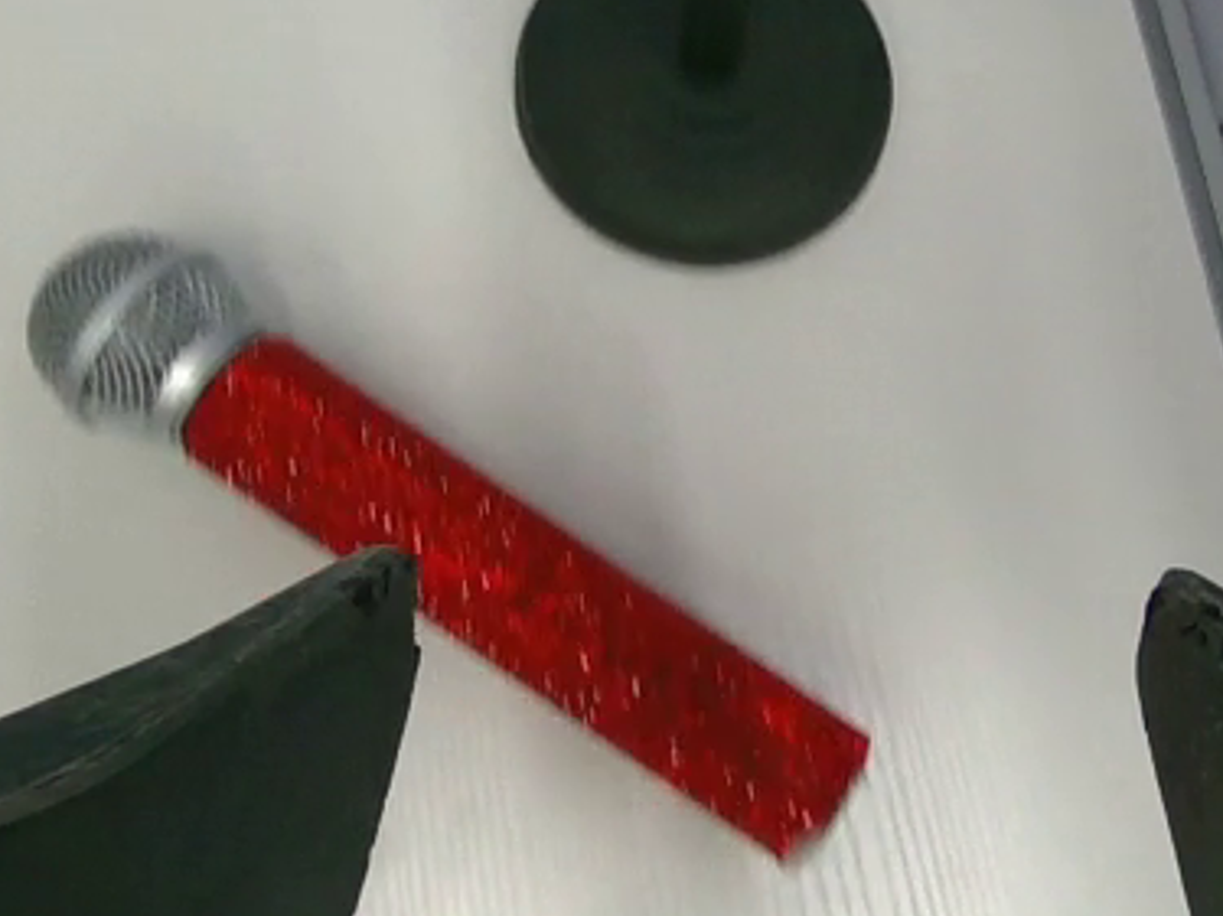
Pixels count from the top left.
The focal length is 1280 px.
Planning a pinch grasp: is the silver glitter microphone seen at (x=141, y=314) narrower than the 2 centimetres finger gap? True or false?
False.
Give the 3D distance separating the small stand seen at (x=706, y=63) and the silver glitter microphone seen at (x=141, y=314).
Around 15.9 centimetres, point to point.
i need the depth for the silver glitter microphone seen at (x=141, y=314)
About 29.6 centimetres from the camera.
